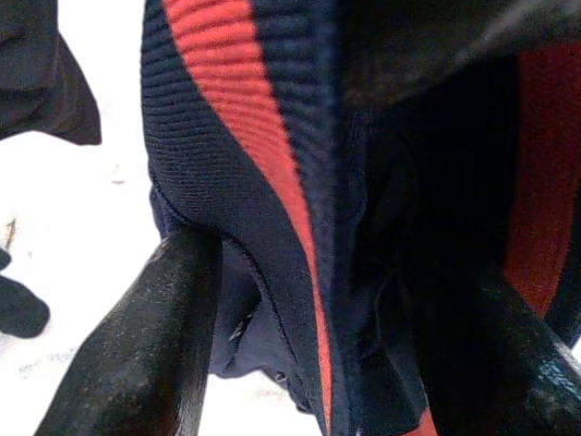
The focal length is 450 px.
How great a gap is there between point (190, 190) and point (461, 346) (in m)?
0.056

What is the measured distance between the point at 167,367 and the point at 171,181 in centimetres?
4.3

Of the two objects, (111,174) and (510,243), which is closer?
(510,243)

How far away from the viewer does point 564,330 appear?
0.297ft

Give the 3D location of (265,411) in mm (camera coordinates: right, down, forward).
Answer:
(-41, 311, 712)

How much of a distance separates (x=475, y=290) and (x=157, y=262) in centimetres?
5.2

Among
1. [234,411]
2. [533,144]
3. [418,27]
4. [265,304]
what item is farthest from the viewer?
[234,411]

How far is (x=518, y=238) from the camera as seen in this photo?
0.283 feet

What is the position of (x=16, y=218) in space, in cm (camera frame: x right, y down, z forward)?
(-52.3, 0.1, 83.1)

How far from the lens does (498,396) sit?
2.38 inches

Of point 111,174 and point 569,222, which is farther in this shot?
point 111,174

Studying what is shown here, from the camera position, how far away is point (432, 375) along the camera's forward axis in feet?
0.245

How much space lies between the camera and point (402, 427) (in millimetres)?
104

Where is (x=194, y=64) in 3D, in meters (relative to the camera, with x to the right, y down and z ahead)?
(-0.014, -0.022, 0.063)

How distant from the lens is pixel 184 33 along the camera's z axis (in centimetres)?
6.2

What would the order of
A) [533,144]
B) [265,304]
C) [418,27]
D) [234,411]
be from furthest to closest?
[234,411] > [265,304] > [533,144] > [418,27]

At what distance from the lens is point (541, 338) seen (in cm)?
6.2

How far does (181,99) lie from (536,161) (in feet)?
0.203

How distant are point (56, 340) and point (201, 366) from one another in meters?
0.812

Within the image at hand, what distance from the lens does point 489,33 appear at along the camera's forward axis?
0.057 metres

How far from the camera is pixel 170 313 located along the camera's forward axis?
6.4cm

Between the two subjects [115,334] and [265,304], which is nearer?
[115,334]
